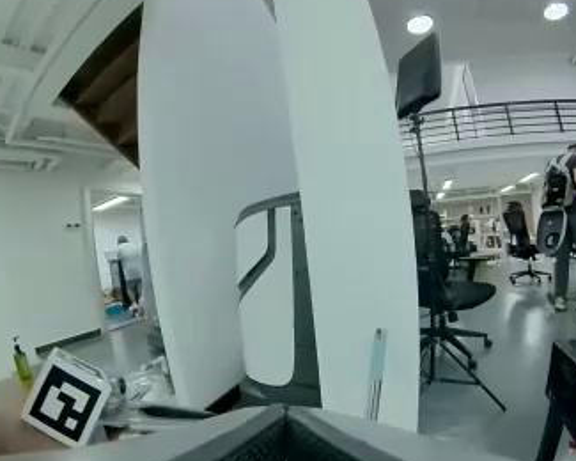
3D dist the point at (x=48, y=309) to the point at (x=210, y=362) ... 2.92 m
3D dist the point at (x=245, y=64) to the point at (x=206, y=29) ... 0.42 m
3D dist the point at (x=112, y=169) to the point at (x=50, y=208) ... 1.06 m
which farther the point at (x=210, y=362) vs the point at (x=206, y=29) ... The point at (x=206, y=29)
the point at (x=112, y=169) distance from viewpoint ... 3.55 m
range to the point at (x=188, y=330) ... 1.13 m
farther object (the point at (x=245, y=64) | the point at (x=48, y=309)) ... The point at (x=48, y=309)
